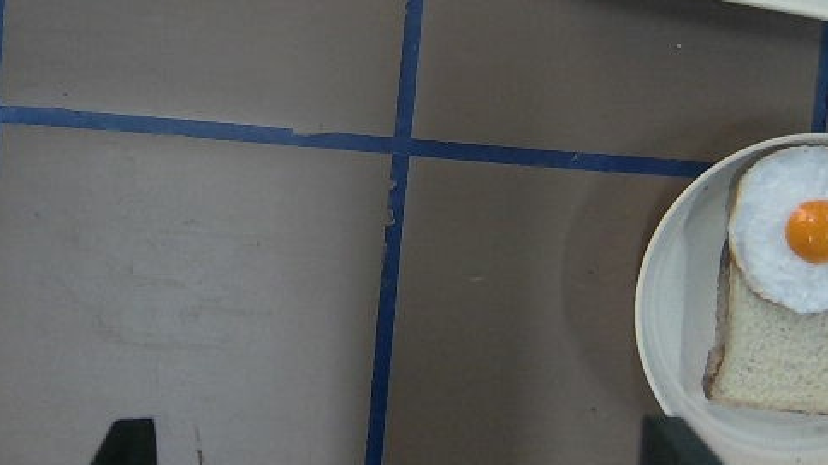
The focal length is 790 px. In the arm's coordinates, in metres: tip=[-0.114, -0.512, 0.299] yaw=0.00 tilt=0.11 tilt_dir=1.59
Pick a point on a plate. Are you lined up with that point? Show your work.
Plate: pixel (775, 448)
Going straight down, the gripper lands at: (357, 252)
Gap right in the picture ≈ 0.238 m
Gap up in the picture ≈ -0.116 m
Picture right, in the arm's axes = (cos(yaw), sin(yaw)) = (cos(0.00), sin(0.00)) = (1.000, 0.000)
Picture up, in the arm's axes = (-sin(yaw), cos(yaw)) = (0.000, 1.000)
Move = gap right · picture right + gap up · picture up = 0.238 · (1.000, 0.000) + (-0.116) · (0.000, 1.000) = (0.238, -0.116) m
New position = tip + move = (-0.114, -0.512) + (0.238, -0.116) = (0.124, -0.628) m
Length of the move = √(0.238² + (-0.116)²) = 0.265 m
Lined up (within 0.02 m)? 0.265 ≥ 0.02, so no
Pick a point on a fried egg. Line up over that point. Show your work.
Fried egg: pixel (801, 214)
Going straight down, the gripper lands at: (357, 252)
Gap right in the picture ≈ 0.240 m
Gap up in the picture ≈ 0.021 m
Picture right, in the arm's axes = (cos(yaw), sin(yaw)) = (cos(0.00), sin(0.00)) = (1.000, 0.000)
Picture up, in the arm's axes = (-sin(yaw), cos(yaw)) = (0.000, 1.000)
Move = gap right · picture right + gap up · picture up = 0.240 · (1.000, 0.000) + 0.021 · (0.000, 1.000) = (0.240, 0.021) m
New position = tip + move = (-0.114, -0.512) + (0.240, 0.021) = (0.126, -0.491) m
Length of the move = √(0.240² + 0.021²) = 0.241 m
Lined up before the move (within 0.02 m)? 0.241 ≥ 0.02, so no
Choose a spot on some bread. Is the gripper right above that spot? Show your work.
Bread: pixel (775, 359)
Going straight down, the gripper lands at: (357, 252)
Gap right in the picture ≈ 0.233 m
Gap up in the picture ≈ -0.062 m
Picture right, in the arm's axes = (cos(yaw), sin(yaw)) = (cos(0.00), sin(0.00)) = (1.000, 0.000)
Picture up, in the arm's axes = (-sin(yaw), cos(yaw)) = (0.000, 1.000)
Move = gap right · picture right + gap up · picture up = 0.233 · (1.000, 0.000) + (-0.062) · (0.000, 1.000) = (0.233, -0.062) m
New position = tip + move = (-0.114, -0.512) + (0.233, -0.062) = (0.119, -0.574) m
Length of the move = √(0.233² + (-0.062)²) = 0.241 m
Lined up (within 0.02 m)? 0.241 ≥ 0.02, so no
